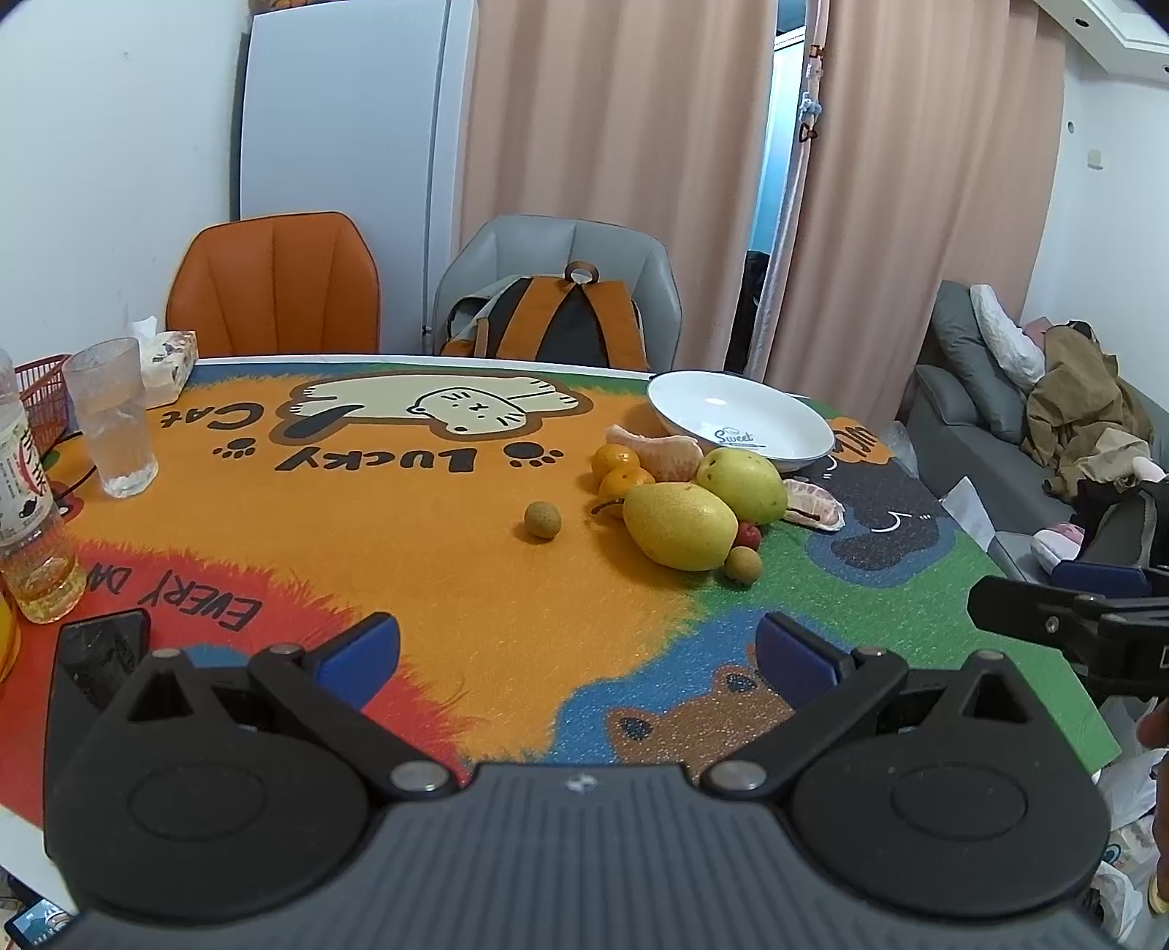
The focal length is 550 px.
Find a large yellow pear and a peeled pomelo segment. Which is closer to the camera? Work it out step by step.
Large yellow pear: pixel (684, 525), depth ~ 35.6 cm
Peeled pomelo segment: pixel (667, 457), depth ~ 44.8 cm
Comparison: 35.6 < 44.8
Answer: large yellow pear
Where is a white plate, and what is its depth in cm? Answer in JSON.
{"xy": [712, 407], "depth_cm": 61.4}
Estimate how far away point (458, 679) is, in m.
0.283
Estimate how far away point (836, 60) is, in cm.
124.1
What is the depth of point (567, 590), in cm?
35.5
